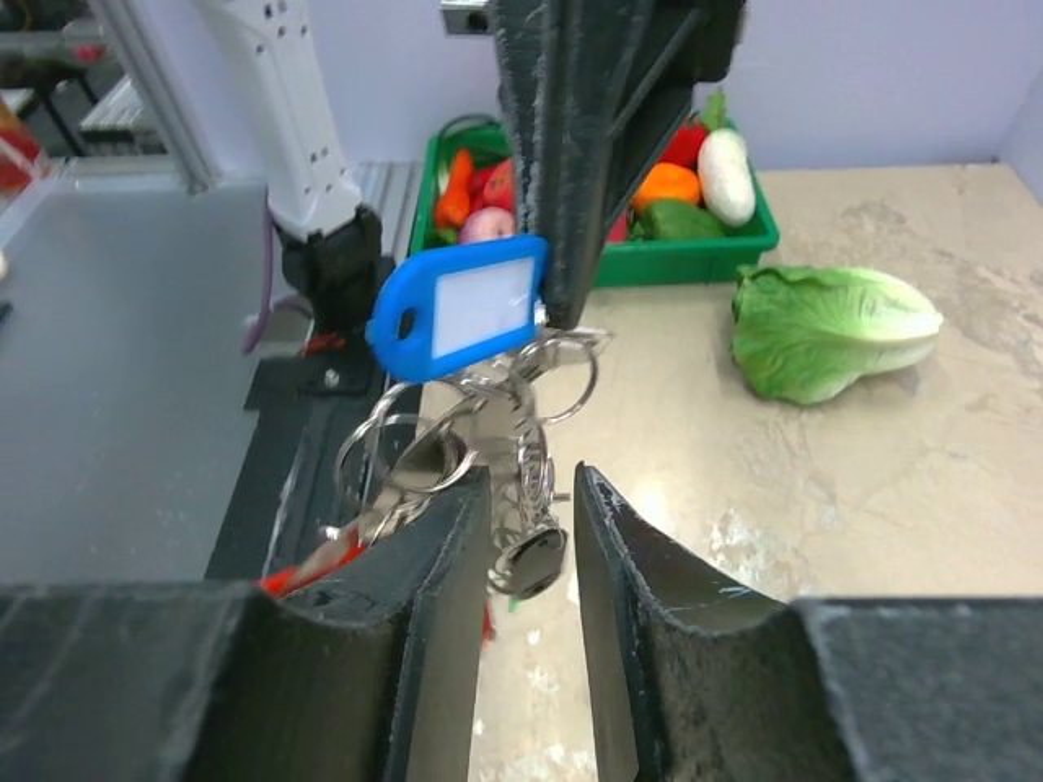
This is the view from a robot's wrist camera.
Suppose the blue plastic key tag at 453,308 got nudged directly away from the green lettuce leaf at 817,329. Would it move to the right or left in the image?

Left.

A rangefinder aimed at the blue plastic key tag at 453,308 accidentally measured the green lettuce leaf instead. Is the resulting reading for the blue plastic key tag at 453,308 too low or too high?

Too high.

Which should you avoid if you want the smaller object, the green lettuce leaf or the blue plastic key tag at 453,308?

The green lettuce leaf.

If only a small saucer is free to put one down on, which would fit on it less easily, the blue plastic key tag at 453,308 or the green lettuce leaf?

The green lettuce leaf.

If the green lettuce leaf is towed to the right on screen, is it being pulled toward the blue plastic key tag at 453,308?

No.

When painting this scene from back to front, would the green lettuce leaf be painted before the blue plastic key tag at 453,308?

Yes.

